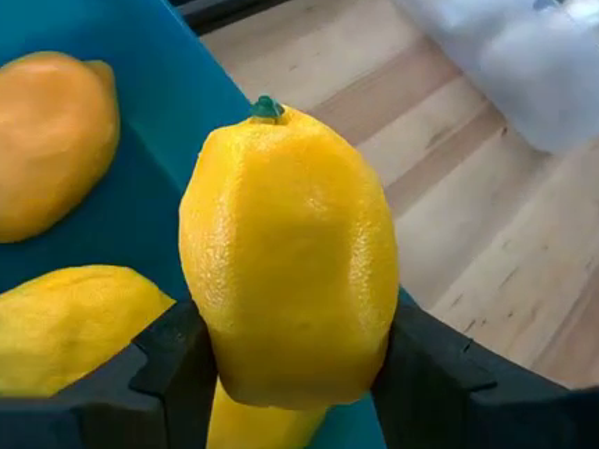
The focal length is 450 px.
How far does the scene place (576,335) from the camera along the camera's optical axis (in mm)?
262

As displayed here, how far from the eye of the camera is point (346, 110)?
0.843ft

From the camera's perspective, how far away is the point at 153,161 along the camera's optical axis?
19.3 centimetres

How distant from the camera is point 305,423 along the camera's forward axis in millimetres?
137

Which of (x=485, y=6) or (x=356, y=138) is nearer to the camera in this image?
(x=356, y=138)

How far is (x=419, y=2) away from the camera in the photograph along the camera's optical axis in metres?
0.31

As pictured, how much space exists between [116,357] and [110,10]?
14.0cm

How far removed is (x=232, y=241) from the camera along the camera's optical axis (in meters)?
0.08

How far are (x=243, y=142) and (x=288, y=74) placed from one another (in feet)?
0.60

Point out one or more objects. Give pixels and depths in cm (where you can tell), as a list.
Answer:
- pale see-through basket (539, 46)
- yellow lemon (289, 256): 7.8 cm

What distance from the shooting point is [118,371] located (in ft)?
0.20

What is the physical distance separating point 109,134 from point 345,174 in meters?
0.10

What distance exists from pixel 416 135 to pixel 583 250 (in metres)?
0.13

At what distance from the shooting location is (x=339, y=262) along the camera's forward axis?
7.9 centimetres

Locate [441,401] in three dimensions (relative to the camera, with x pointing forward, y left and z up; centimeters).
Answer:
(6.8, -2.0, -2.6)

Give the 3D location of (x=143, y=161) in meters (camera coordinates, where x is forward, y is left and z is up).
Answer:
(0.192, 0.068, 0.027)

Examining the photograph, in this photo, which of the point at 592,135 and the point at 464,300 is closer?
the point at 464,300

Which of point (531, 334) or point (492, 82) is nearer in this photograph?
point (531, 334)
